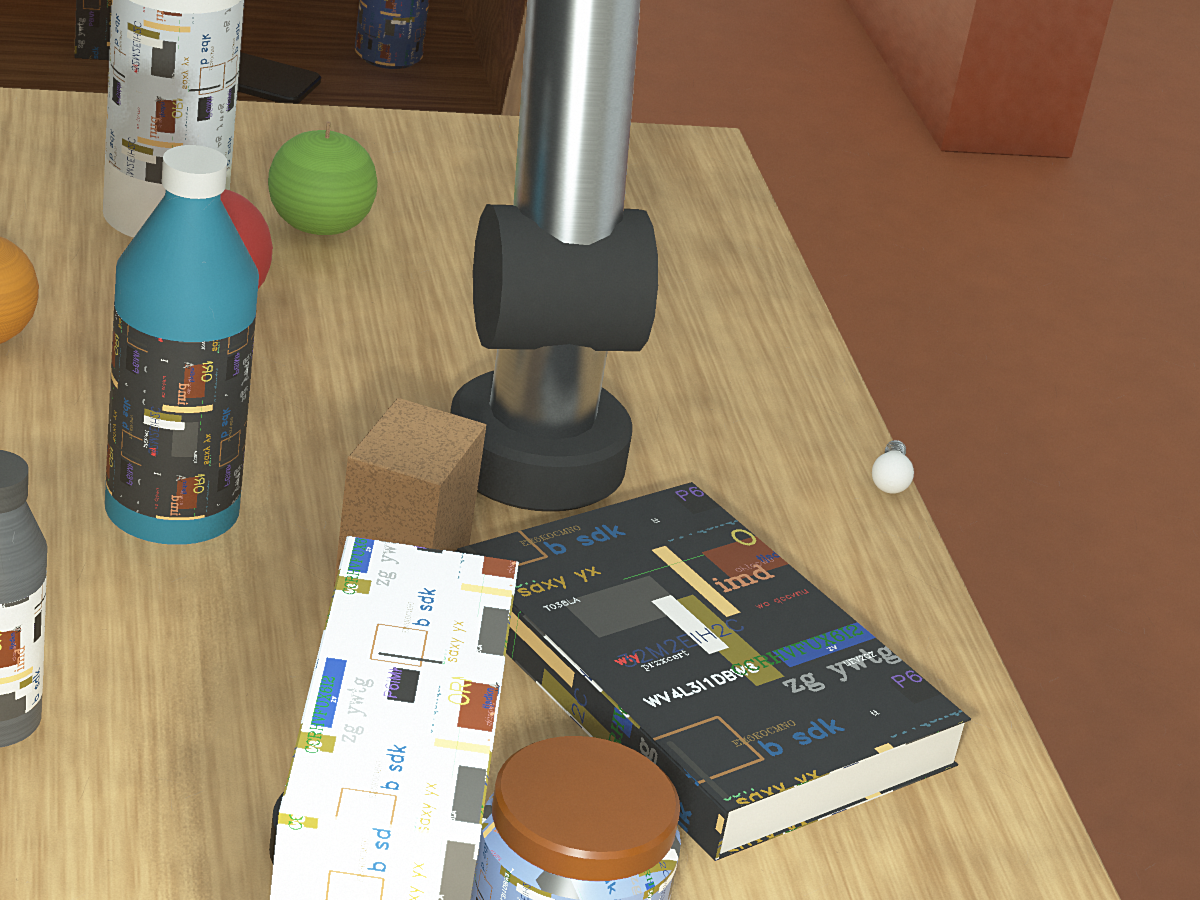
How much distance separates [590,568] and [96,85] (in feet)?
4.05

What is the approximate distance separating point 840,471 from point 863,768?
289 mm

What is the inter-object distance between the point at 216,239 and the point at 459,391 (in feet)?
0.69

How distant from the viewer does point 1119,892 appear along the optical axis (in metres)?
2.52

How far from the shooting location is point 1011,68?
3.89 m

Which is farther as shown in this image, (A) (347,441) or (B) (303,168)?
(B) (303,168)

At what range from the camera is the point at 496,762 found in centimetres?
116.8

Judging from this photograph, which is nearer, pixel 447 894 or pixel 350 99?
pixel 447 894

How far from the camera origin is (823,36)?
4274 mm

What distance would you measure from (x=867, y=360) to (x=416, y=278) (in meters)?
1.87

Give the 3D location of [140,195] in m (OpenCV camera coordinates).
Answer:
(-0.275, -0.152, 1.519)

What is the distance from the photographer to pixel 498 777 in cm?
99.1

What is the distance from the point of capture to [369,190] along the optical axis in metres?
1.55

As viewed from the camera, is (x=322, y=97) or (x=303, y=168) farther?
(x=322, y=97)

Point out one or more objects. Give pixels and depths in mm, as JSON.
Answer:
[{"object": "box", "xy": [413, 479], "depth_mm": 1217}, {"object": "jar", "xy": [578, 825], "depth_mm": 972}]

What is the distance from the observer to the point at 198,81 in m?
1.48

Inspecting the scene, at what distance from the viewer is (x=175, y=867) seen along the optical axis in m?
1.08

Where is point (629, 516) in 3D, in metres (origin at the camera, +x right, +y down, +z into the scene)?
(0.015, 0.034, 1.304)
